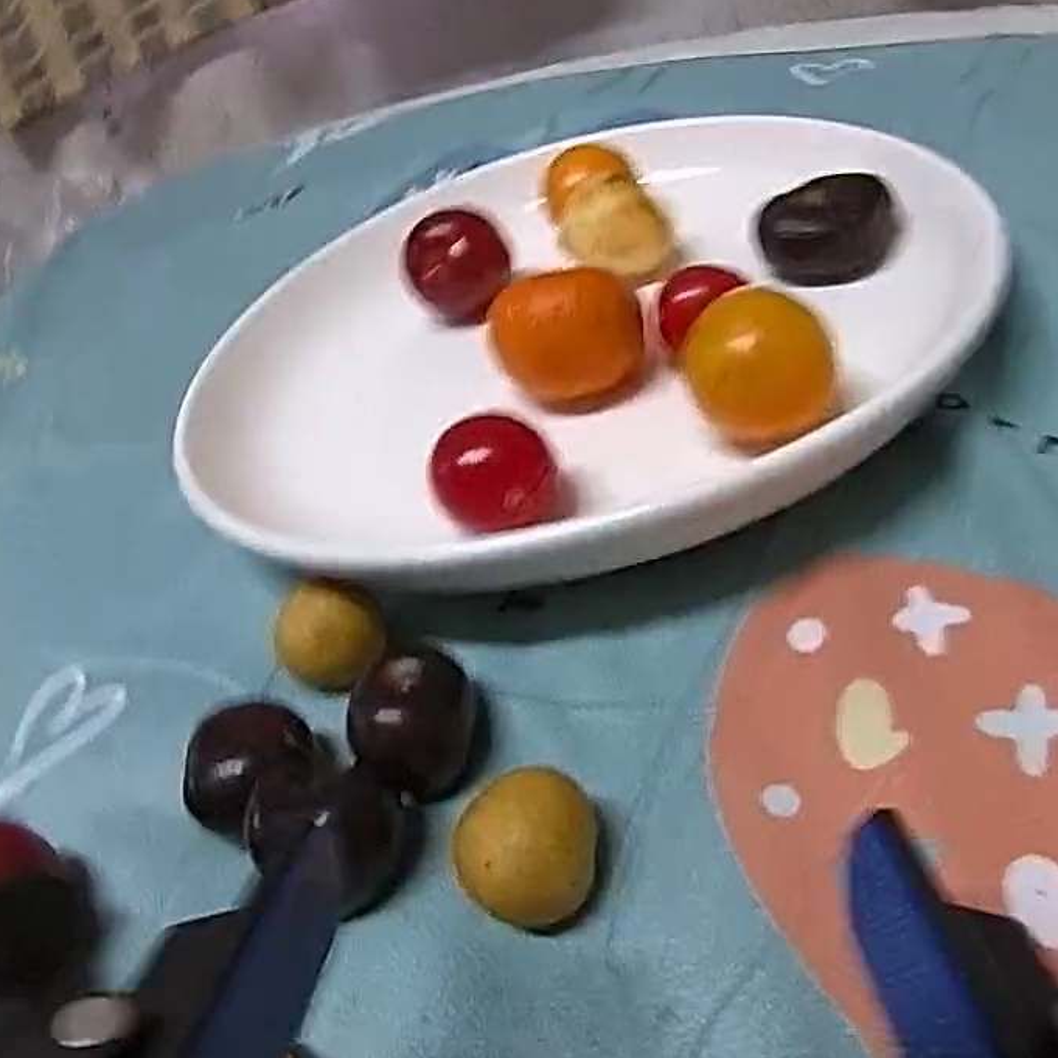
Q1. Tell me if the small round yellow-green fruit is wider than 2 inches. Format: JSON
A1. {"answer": false}

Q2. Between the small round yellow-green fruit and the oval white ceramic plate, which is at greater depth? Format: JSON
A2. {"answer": "oval white ceramic plate"}

